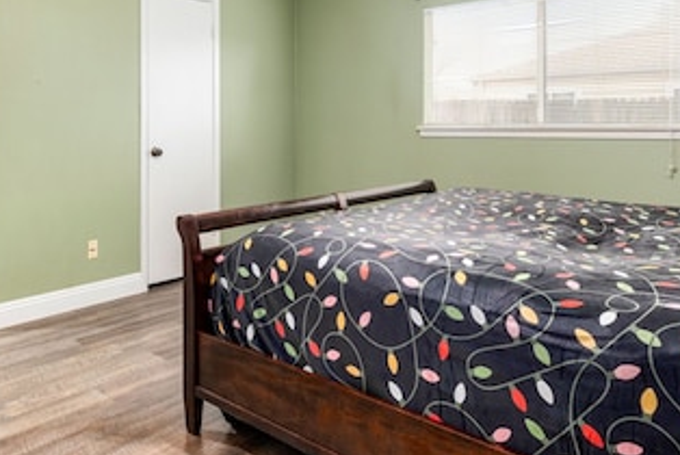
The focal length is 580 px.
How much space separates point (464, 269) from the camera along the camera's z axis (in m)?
1.65

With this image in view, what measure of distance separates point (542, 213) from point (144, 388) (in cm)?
185

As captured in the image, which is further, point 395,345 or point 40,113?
point 40,113

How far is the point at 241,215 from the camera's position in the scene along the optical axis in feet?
7.28

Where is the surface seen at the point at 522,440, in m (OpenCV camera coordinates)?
(0.39, 0.47, 1.54)

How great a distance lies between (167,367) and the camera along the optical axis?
9.07 feet

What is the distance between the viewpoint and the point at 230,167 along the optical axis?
4440mm

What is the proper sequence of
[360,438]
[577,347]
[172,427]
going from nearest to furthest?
1. [577,347]
2. [360,438]
3. [172,427]

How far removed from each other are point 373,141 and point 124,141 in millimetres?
1877

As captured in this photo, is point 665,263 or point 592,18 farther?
point 592,18

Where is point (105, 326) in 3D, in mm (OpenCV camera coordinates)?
(-1335, 556, 3199)

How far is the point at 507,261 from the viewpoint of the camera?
1.70m

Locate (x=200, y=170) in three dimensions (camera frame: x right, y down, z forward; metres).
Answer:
(-1.05, -0.43, 4.18)

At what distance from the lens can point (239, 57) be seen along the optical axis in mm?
4366

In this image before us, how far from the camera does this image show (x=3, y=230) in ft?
9.77

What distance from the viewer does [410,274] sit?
1695 mm

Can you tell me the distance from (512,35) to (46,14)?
2.94 meters

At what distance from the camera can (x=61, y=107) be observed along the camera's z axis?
318 centimetres

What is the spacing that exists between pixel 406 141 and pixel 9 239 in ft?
9.02

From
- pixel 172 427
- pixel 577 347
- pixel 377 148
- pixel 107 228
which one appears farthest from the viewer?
pixel 377 148

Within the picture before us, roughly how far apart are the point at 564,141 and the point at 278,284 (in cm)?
250

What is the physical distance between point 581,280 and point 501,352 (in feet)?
0.85

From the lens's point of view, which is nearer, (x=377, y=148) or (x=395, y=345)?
(x=395, y=345)
